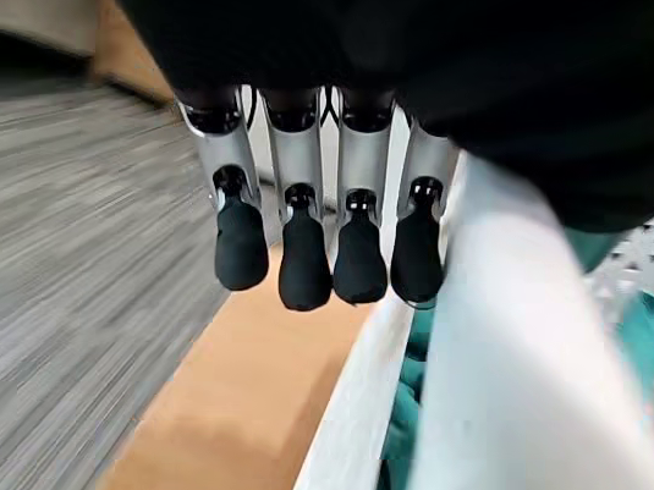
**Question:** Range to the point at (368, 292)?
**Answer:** 9.4 cm.

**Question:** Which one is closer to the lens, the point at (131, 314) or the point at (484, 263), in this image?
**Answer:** The point at (484, 263).

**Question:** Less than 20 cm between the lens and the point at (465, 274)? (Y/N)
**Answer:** Y.

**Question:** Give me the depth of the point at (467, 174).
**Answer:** 8.7 cm.

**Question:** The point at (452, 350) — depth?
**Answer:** 7.8 cm.

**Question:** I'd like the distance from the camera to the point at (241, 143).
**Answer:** 11.0 cm.

